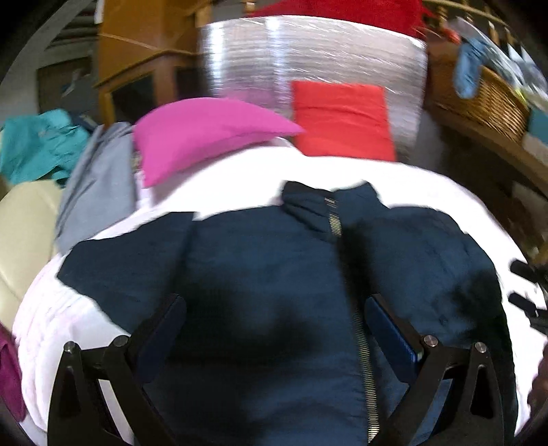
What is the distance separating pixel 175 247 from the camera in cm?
22.9

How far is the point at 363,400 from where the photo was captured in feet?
0.450

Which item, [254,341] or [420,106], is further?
[420,106]

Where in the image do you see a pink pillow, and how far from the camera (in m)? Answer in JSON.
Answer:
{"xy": [206, 130], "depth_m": 0.393}

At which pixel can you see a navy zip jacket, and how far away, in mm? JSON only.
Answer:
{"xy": [260, 274], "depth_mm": 260}

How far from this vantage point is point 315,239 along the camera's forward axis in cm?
30.2

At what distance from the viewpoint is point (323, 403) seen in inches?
5.54

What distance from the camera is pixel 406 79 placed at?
0.593m

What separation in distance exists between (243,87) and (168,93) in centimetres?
33.0

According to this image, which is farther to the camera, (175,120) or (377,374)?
(175,120)

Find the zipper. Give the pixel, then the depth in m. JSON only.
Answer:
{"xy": [363, 360], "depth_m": 0.170}

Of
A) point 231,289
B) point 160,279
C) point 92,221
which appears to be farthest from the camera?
point 92,221

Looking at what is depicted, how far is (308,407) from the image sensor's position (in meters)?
0.138

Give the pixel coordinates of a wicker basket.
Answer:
[480,100]

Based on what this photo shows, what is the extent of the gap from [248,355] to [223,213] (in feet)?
0.750

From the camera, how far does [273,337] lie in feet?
0.648

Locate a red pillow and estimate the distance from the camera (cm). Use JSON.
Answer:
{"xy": [343, 120], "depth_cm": 66.4}

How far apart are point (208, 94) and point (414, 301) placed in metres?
1.035

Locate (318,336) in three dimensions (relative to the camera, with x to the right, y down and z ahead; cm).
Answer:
(4.7, 10.3, 19.7)

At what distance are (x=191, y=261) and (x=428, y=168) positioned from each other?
119.5cm

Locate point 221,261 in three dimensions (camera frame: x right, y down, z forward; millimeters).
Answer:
(-69, 34, 272)

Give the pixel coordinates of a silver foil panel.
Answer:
(308, 51)

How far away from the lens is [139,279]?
0.663ft
